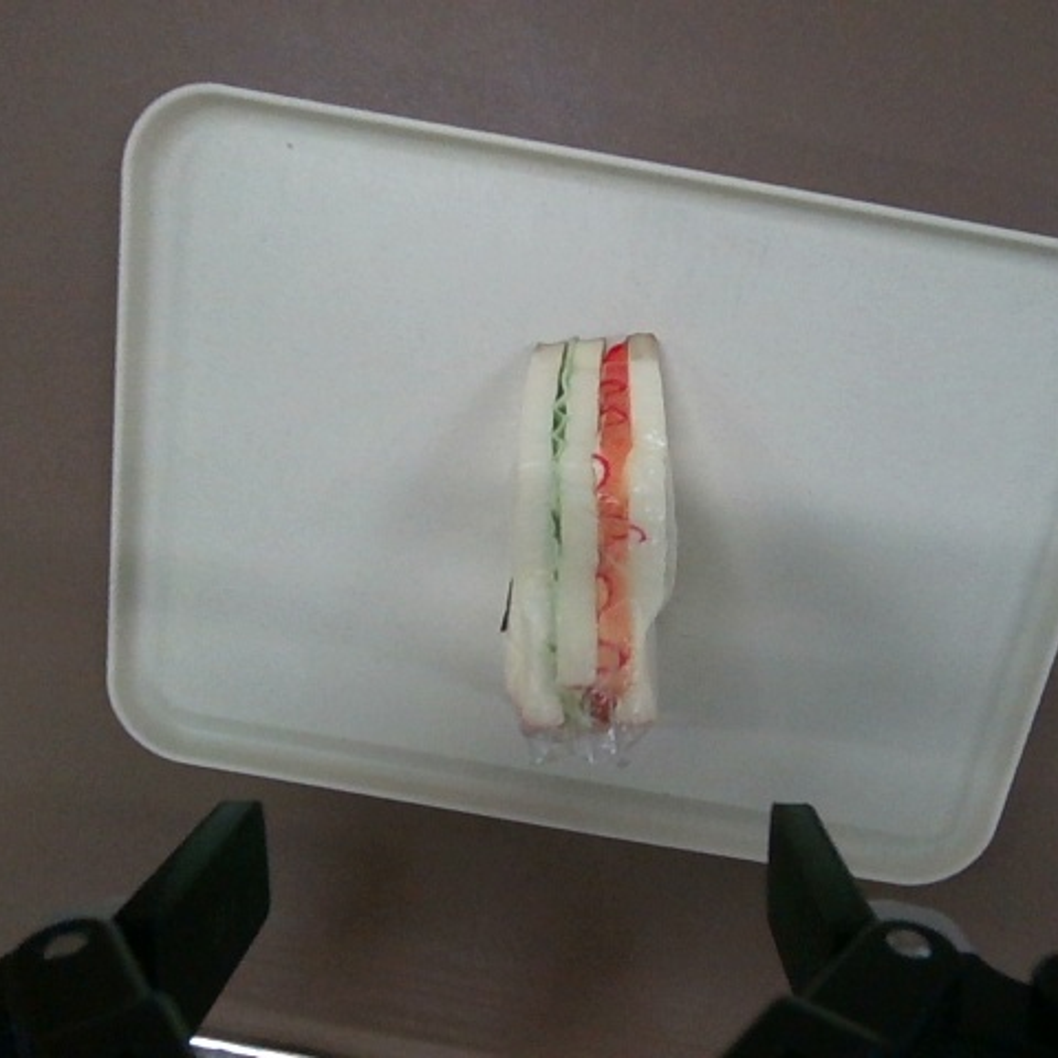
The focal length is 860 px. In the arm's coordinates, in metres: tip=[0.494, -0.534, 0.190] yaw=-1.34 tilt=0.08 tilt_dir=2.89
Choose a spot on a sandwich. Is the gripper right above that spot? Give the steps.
Sandwich: at (589, 536)
Spot straight below the gripper: (555, 646)
Error right in the picture ≈ 0.010 m
Error up in the picture ≈ 0.029 m
Picture right, in the arm's axes = (cos(yaw), sin(yaw)) = (cos(-1.34), sin(-1.34)) = (0.229, -0.973)
Picture up, in the arm's axes = (-sin(yaw), cos(yaw)) = (0.973, 0.229)
Move = error right * picture right + error up * picture up = 0.010 * (0.229, -0.973) + 0.029 * (0.973, 0.229) = (0.031, -0.003) m
New position = tip + move = (0.494, -0.534) + (0.031, -0.003) = (0.525, -0.537) m
Distance to move = sqrt(0.031^2 + (-0.003)^2) = 0.031 m
Lined up (within 0.02 m)? 0.031 >= 0.02, so no
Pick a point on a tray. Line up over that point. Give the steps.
Tray: at (272, 397)
Spot straight below the gripper: (555, 646)
Error right in the picture ≈ -0.116 m
Error up in the picture ≈ 0.067 m
Picture right, in the arm's axes = (cos(yaw), sin(yaw)) = (cos(-1.34), sin(-1.34)) = (0.229, -0.973)
Picture up, in the arm's axes = (-sin(yaw), cos(yaw)) = (0.973, 0.229)
Move = error right * picture right + error up * picture up = -0.116 * (0.229, -0.973) + 0.067 * (0.973, 0.229) = (0.039, 0.128) m
New position = tip + move = (0.494, -0.534) + (0.039, 0.128) = (0.533, -0.406) m
Distance to move = sqrt(0.039^2 + 0.128^2) = 0.134 m
Already lined up (within 0.02 m)? 0.134 >= 0.02, so no
